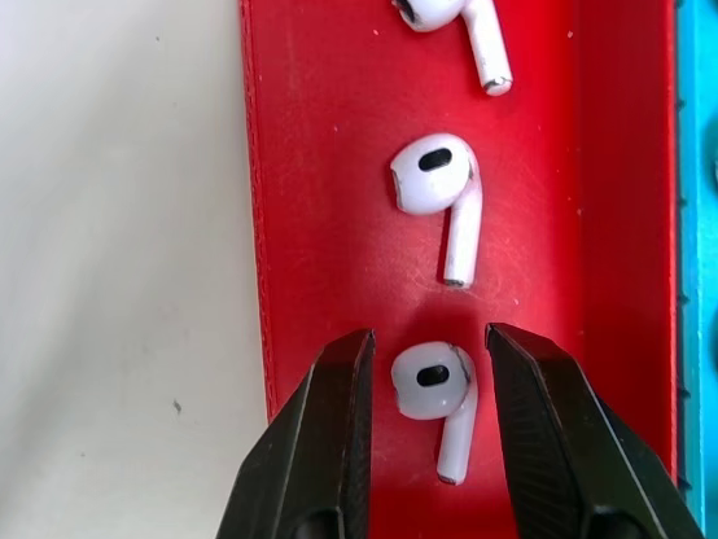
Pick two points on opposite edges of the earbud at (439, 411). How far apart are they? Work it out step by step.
Actual size ≈ 3.2 cm
Endpoints: (428, 344), (451, 482)
Size in the image = √((451 − 428)² + (482 − 344)²) = 140 px
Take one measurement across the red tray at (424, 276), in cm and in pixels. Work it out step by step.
Actual size ≈ 8.2 cm
Endpoints: (258, 279), (674, 273)
Size in the image = √((674 − 258)² + (279 − 273)²) = 416 px
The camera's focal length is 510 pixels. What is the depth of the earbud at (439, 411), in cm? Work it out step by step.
Distance from the camera = focal length × actual size / size in the image = 510 × 3.2 / 140 = 11.7 cm
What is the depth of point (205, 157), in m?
0.11
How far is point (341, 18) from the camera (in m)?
0.11
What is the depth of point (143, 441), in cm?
11.8
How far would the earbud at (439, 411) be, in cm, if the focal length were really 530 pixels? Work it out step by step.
Distance from the camera = focal length × actual size / size in the image = 530 × 3.2 / 140 = 12.1 cm
